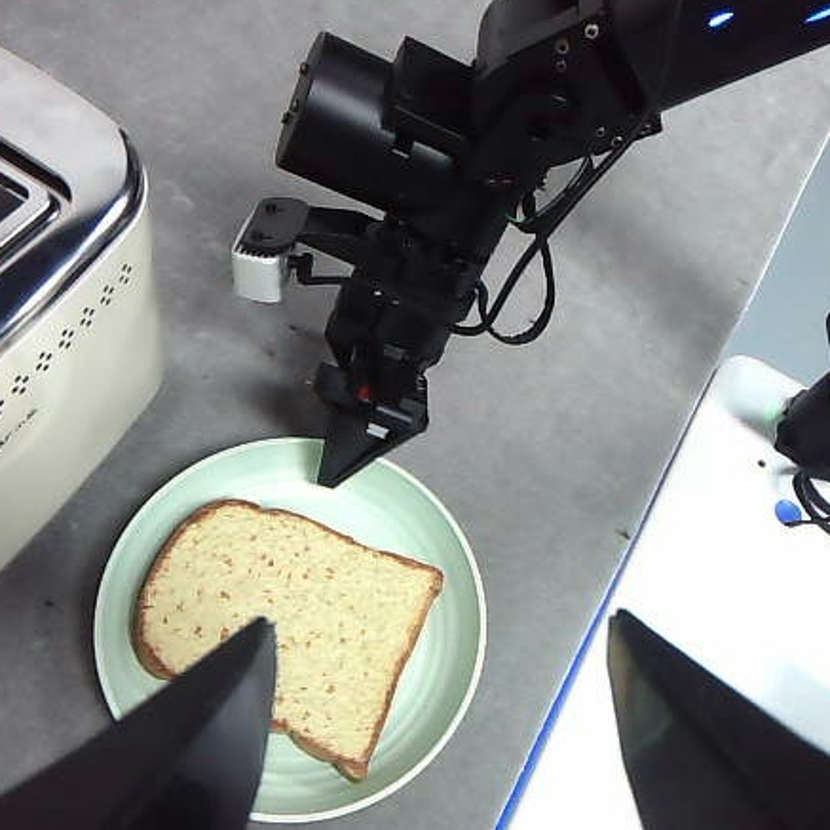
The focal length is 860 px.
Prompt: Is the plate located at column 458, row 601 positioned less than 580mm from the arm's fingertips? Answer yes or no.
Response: yes

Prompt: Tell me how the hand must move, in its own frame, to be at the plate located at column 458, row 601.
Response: right by 7mm, down by 186mm, forward by 311mm

